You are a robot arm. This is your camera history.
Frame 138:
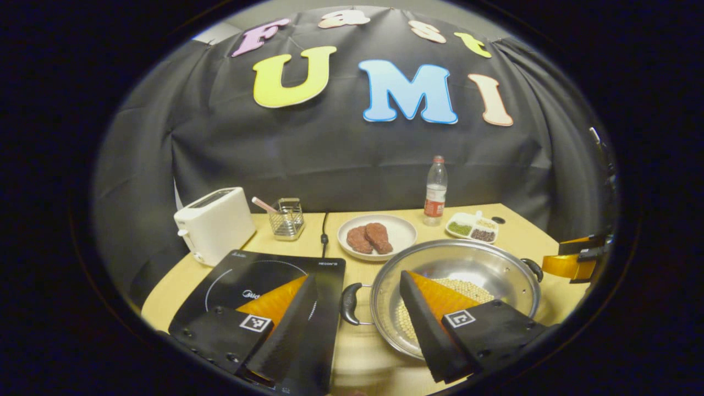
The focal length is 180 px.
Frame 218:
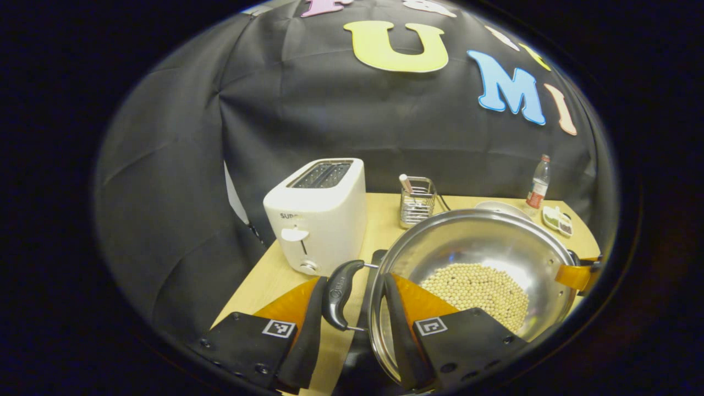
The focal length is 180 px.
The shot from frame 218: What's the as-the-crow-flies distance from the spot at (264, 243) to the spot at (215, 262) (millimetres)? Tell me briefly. Roughly 327mm in a straight line.
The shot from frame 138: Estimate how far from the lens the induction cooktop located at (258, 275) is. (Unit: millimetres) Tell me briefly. About 264mm from the camera.
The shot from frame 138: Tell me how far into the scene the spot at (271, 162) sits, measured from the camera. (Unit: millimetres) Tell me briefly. Close to 585mm.
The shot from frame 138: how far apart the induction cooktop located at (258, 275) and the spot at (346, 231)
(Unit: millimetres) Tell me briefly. approx 288mm
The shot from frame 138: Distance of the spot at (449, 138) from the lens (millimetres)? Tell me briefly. The depth is 544mm.
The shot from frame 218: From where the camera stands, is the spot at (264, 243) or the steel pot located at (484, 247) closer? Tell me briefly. The steel pot located at (484, 247), by the look of it.
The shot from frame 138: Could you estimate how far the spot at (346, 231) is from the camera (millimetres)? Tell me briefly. It's about 498mm away.
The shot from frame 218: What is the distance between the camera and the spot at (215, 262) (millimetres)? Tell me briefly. Roughly 476mm.
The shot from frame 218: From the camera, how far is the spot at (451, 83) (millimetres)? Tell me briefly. The spot at (451, 83) sits about 353mm away.
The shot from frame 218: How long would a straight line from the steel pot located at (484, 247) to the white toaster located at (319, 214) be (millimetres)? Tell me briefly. Somewhere around 249mm.
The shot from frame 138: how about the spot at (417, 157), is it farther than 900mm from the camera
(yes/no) No.
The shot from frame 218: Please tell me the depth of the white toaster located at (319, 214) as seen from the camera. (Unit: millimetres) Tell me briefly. Around 207mm.
